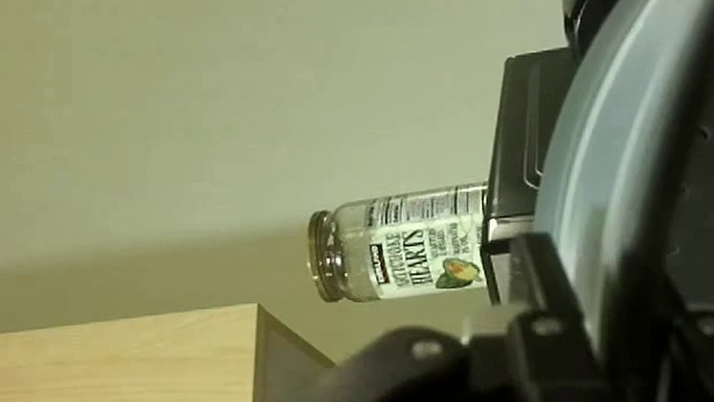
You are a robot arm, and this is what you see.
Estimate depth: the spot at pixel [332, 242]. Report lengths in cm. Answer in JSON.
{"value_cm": 72.8}

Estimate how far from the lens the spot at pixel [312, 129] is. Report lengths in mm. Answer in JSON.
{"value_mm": 1246}

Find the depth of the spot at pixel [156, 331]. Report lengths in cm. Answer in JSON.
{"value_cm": 91.0}

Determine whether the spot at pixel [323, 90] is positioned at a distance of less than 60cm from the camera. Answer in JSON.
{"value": false}

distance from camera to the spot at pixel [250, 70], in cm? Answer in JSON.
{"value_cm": 130.6}

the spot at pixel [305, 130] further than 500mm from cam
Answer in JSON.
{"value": true}

